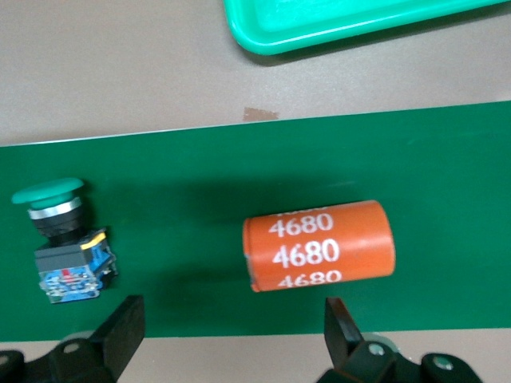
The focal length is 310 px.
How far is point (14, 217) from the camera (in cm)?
21.5
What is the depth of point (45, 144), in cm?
20.3
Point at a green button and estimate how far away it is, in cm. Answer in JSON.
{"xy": [52, 193], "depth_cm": 18.7}
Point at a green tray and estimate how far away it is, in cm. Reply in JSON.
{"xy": [267, 27], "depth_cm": 24.4}
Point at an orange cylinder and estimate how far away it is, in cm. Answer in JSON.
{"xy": [339, 242], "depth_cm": 16.4}
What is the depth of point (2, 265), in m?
0.223
